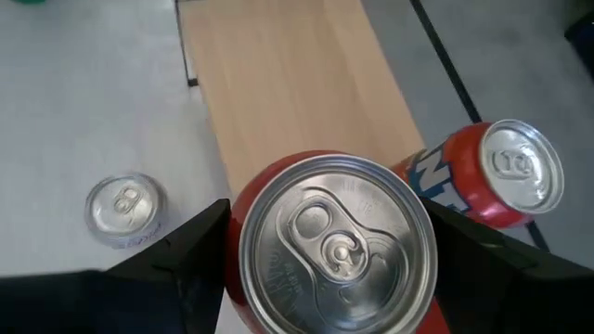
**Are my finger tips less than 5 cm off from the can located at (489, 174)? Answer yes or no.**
No.

